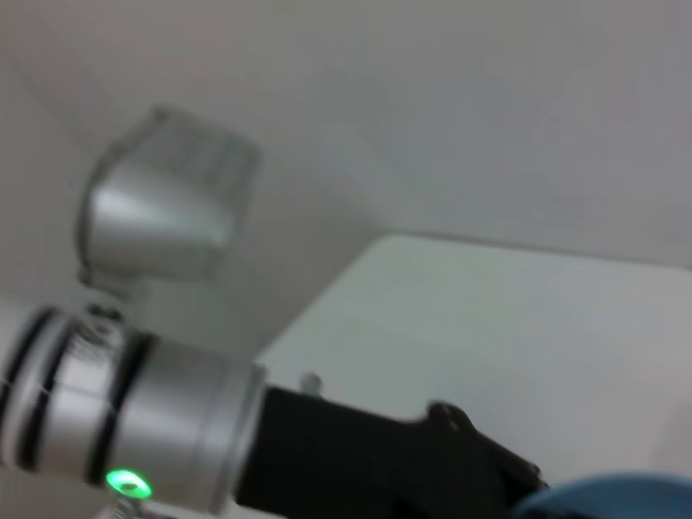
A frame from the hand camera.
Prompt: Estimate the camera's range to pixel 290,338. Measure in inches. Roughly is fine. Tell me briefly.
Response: The estimated depth of pixel 290,338 from the camera is 29 in.

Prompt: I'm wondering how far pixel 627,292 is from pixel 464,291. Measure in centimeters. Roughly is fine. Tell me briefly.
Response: Measured in 3D, the distance from pixel 464,291 to pixel 627,292 is 15 cm.

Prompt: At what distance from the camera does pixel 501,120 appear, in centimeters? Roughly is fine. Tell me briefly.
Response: The camera sees pixel 501,120 at a depth of 52 cm.

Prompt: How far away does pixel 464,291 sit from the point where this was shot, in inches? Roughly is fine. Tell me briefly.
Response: Pixel 464,291 sits 25 in from the camera.

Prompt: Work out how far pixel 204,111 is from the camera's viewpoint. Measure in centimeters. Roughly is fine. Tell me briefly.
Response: From the lens, pixel 204,111 is about 79 cm away.

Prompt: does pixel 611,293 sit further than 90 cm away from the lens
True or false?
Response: False.

